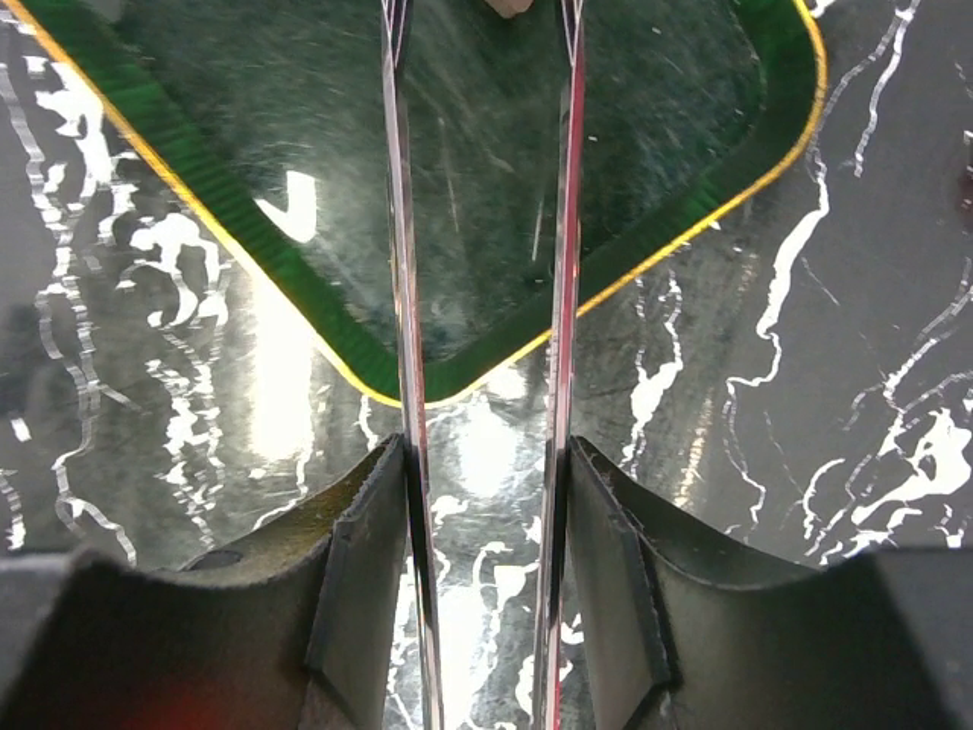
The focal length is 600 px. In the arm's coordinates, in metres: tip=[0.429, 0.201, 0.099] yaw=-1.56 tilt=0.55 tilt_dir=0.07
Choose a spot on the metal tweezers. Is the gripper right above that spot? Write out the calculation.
Metal tweezers: pixel (566, 335)
Spot straight below the gripper: (494, 369)
Gap right in the picture ≈ 0.020 m
Gap up in the picture ≈ 0.027 m
Picture right, in the arm's axes = (cos(yaw), sin(yaw)) = (cos(-1.56), sin(-1.56)) = (0.011, -1.000)
Picture up, in the arm's axes = (-sin(yaw), cos(yaw)) = (1.000, 0.011)
Move = gap right × picture right + gap up × picture up = 0.020 × (0.011, -1.000) + 0.027 × (1.000, 0.011) = (0.027, -0.020) m
Target = tip + move = (0.429, 0.201) + (0.027, -0.020) = (0.456, 0.181) m
Length of the move = √(0.027² + (-0.020)²) = 0.034 m
Lined up (within 0.02 m)? 0.034 ≥ 0.02, so no
